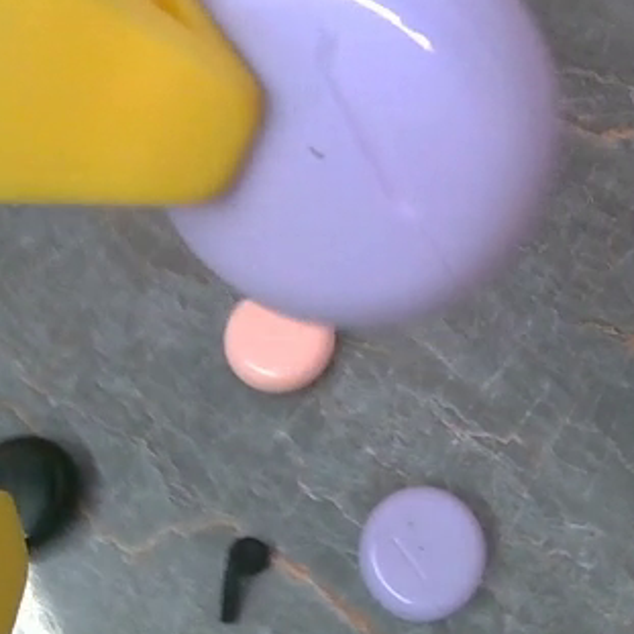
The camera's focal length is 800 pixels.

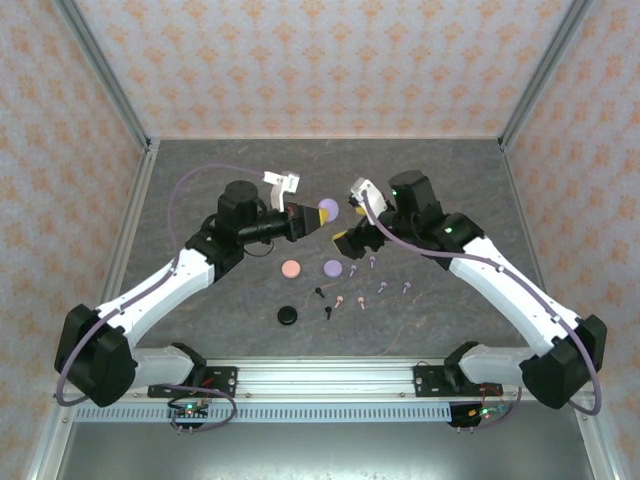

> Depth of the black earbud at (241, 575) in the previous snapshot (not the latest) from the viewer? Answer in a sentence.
In camera coordinates, the black earbud at (241, 575) in the previous snapshot (not the latest) has a depth of 320 mm.
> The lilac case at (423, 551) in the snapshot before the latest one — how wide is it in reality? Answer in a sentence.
The width across the lilac case at (423, 551) in the snapshot before the latest one works out to 48 mm.
